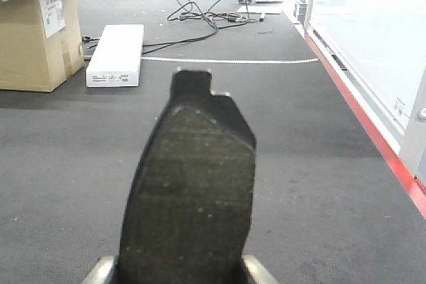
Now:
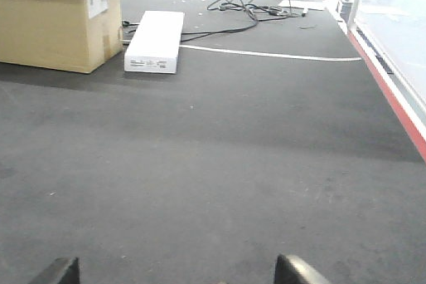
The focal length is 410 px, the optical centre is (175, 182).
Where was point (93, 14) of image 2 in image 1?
[50, 33]
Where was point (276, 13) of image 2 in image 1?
[235, 20]
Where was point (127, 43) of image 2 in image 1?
[88, 59]
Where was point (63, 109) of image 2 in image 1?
[25, 130]
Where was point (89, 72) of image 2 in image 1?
[50, 91]
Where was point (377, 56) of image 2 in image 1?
[333, 55]
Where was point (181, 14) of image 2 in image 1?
[141, 26]
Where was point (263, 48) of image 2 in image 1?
[223, 55]
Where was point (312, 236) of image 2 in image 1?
[278, 239]
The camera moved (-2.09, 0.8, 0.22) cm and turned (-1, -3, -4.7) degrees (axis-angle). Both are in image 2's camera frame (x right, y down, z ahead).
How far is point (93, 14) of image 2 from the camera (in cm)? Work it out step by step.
Same point in image 1: (50, 33)
Lens distortion: small
Without the rotation = (50, 33) rotated by (1, 3, 4.7) degrees = (85, 18)
Shift in x = 85 - 93 = -8 px, too small to triangulate
Depth ≈ 103.6 cm
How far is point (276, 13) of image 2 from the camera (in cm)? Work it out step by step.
Same point in image 1: (235, 20)
Lens distortion: small
Without the rotation = (235, 20) rotated by (1, 3, 4.7) degrees = (271, 16)
Shift in x = 271 - 276 = -5 px, too small to triangulate
Depth ≈ 181.9 cm
